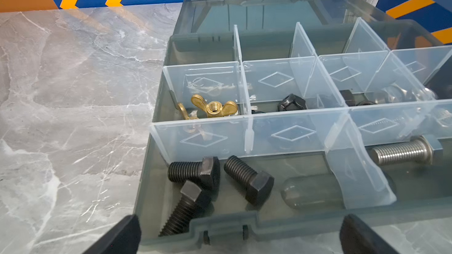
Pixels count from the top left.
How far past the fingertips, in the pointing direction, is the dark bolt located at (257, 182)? about 5.2 centimeters
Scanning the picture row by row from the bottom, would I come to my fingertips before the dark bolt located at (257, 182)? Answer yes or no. yes
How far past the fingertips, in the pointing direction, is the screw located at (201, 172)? about 5.9 centimeters
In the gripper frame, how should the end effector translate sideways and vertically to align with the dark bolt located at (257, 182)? 1.5 centimeters right, 2.8 centimeters down
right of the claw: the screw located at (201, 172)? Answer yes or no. no
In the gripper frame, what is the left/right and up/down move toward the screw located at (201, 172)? 2.7 centimeters left, 2.5 centimeters down
